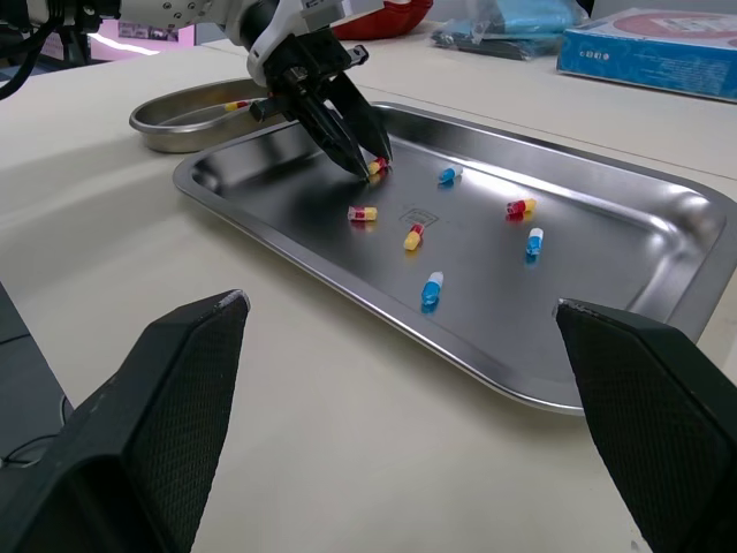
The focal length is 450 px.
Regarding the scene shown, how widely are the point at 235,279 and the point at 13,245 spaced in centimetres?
16.0

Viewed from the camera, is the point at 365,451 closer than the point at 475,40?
Yes

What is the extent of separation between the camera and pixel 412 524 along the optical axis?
0.141 metres

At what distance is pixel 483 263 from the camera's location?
248 millimetres

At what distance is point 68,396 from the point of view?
0.187m

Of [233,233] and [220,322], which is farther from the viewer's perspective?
[233,233]

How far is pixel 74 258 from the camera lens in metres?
0.269

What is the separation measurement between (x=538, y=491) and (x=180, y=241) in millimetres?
237

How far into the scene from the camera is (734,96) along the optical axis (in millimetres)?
416

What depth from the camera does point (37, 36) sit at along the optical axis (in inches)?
11.19

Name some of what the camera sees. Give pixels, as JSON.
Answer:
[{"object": "dish", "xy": [174, 121]}]

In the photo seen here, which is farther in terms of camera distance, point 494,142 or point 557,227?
point 494,142

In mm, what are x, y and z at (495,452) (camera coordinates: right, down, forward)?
(45, 61, 159)

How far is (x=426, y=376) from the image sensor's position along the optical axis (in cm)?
18.7

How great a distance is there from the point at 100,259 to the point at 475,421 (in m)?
0.233

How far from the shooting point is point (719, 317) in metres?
0.205

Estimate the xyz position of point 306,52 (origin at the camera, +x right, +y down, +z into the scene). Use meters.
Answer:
(-0.043, -0.158, 0.308)
